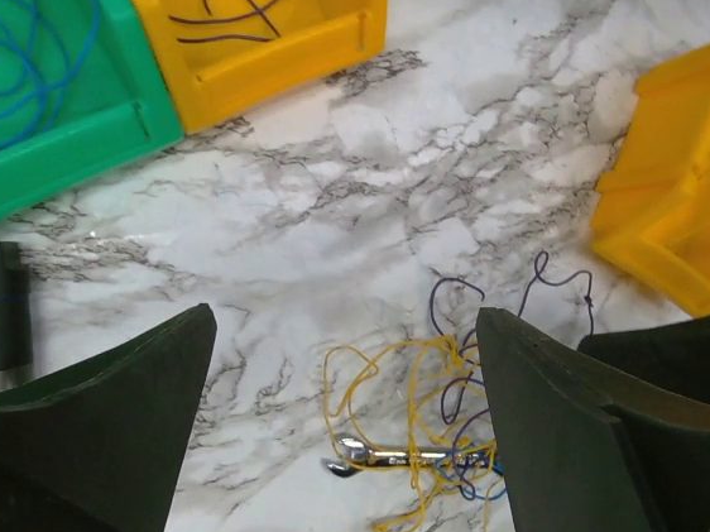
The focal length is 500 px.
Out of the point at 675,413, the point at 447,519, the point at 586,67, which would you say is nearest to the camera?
the point at 675,413

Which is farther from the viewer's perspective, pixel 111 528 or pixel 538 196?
pixel 538 196

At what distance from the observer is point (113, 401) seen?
3.63 inches

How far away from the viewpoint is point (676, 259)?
335 mm

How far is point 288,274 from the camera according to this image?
11.39 inches

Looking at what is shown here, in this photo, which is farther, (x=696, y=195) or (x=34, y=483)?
(x=696, y=195)

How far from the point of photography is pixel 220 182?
276 millimetres

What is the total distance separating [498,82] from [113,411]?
12.65 inches

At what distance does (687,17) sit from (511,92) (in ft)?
0.649

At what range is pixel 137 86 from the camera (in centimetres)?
21.2

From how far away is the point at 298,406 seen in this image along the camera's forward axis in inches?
11.53

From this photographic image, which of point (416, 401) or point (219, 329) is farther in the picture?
point (416, 401)

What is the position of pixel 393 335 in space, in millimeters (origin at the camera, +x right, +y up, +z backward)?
(24, -44, -313)

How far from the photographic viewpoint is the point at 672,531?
6.1 cm

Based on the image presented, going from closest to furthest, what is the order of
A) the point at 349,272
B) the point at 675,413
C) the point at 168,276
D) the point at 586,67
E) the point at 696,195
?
the point at 675,413
the point at 168,276
the point at 349,272
the point at 586,67
the point at 696,195

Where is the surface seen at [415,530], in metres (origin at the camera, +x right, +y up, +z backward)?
(0.039, -0.171, -0.320)

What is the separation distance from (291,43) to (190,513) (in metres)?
0.254

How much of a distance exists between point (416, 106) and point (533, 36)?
11.2 centimetres

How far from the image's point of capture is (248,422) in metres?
0.283

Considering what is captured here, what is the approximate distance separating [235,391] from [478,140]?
0.727ft

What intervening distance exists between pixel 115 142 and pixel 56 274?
0.078 metres

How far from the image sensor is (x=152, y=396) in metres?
0.109

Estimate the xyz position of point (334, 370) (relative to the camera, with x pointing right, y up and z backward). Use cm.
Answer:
(-1.2, -6.3, -30.0)
